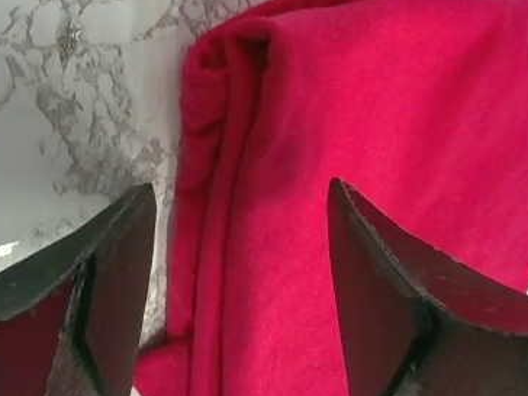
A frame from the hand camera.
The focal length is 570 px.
Q: Does the cloth near [367, 76] appear on the left or right relative to the tool tip?
A: Right.
Q: How deep is the cloth near [367, 76] relative to the fingertips, in the gripper's pointing direction?
A: Approximately 3.2 centimeters.
